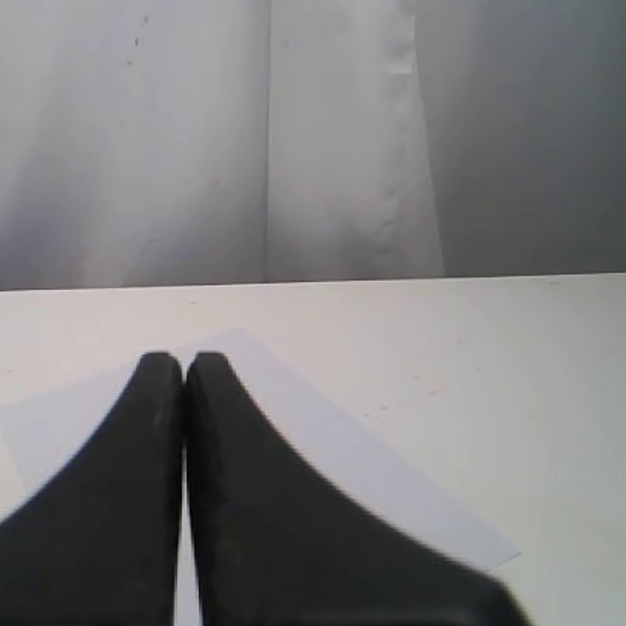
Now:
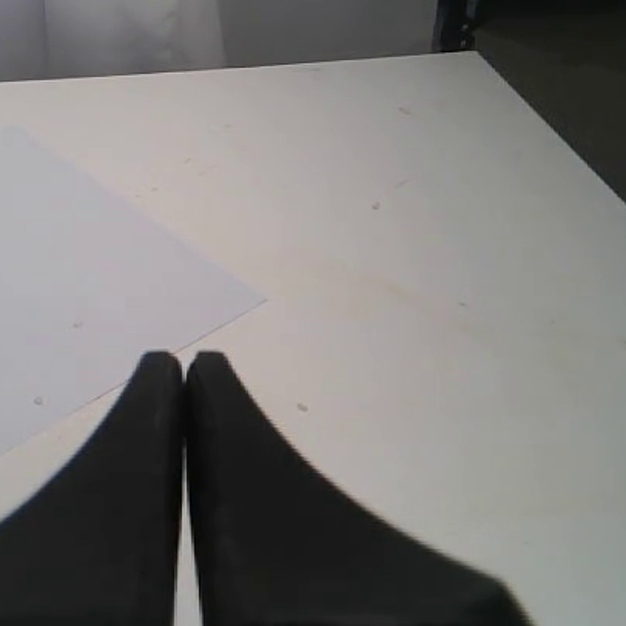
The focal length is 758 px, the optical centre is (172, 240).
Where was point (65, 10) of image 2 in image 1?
[287, 217]
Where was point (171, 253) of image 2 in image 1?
[407, 484]
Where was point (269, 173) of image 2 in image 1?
[507, 399]
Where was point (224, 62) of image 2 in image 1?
[443, 271]
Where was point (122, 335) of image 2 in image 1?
hidden
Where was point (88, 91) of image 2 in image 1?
[309, 297]
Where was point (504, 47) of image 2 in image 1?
out of view
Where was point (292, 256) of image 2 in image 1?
[544, 502]
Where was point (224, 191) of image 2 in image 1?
[459, 417]
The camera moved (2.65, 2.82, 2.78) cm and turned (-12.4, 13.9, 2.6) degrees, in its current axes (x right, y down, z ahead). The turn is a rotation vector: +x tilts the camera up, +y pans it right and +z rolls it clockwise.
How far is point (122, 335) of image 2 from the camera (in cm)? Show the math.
Same point in image 1: hidden, so can't triangulate
Estimated depth ≈ 38.9 cm
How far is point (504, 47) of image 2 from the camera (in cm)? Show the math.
Same point in image 1: out of view, so can't triangulate
Estimated depth ≈ 241.9 cm
